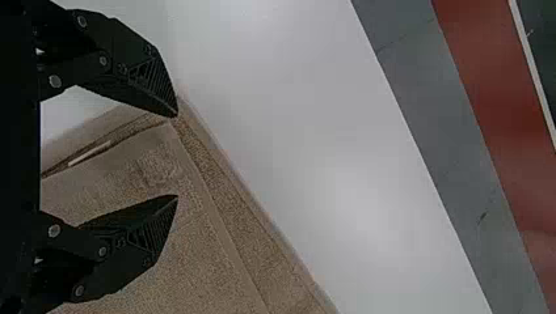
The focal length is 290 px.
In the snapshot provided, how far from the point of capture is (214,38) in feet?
0.751

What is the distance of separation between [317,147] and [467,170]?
184.9cm

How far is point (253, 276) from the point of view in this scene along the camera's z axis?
23.8 cm

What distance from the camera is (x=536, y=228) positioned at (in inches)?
83.42

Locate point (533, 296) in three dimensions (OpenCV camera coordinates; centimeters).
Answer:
(185.2, 102.4, 205.1)

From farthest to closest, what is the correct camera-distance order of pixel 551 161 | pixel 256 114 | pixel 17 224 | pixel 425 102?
pixel 551 161 → pixel 425 102 → pixel 256 114 → pixel 17 224

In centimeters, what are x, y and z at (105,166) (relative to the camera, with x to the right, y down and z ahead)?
(-11.6, 0.7, 19.0)

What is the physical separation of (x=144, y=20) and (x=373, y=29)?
1427mm

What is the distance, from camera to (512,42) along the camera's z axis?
2042mm

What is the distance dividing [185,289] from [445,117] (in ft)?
5.936

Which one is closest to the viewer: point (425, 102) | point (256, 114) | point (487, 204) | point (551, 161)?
point (256, 114)

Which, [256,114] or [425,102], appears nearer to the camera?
[256,114]

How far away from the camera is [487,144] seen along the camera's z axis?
72.88 inches

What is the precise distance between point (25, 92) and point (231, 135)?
14.7 cm

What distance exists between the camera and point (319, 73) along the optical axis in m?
0.274

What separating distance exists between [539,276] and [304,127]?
2.824m

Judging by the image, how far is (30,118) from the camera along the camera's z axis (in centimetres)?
9.5

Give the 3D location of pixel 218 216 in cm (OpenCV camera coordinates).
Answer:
(-4.7, 4.8, 22.6)

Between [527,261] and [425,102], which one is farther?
[527,261]

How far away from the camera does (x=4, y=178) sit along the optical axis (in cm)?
9.2

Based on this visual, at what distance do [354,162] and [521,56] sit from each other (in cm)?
260.9

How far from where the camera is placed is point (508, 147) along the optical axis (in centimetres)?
197.1

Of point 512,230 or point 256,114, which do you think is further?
point 512,230
